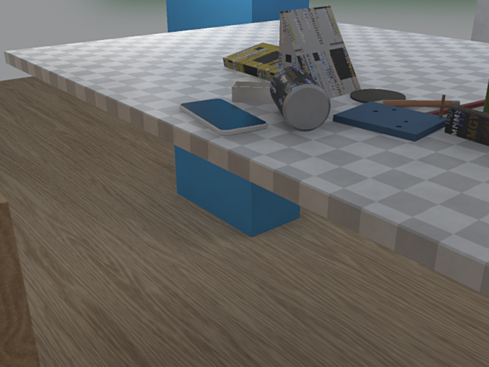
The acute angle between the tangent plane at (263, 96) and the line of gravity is 0 deg.
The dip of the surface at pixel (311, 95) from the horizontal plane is 90 deg.
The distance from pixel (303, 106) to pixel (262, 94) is 6.3in.
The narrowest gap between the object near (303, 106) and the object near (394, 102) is 3.7in.
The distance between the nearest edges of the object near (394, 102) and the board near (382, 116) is 0.2in.
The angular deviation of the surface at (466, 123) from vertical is 0 deg.
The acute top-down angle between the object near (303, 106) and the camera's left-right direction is 84 deg.
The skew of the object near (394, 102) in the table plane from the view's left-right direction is 2 deg.
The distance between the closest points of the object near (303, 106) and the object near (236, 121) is 0.9in.
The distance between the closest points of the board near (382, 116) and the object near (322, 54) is 3.0in.
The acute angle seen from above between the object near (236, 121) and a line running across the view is 62 deg.
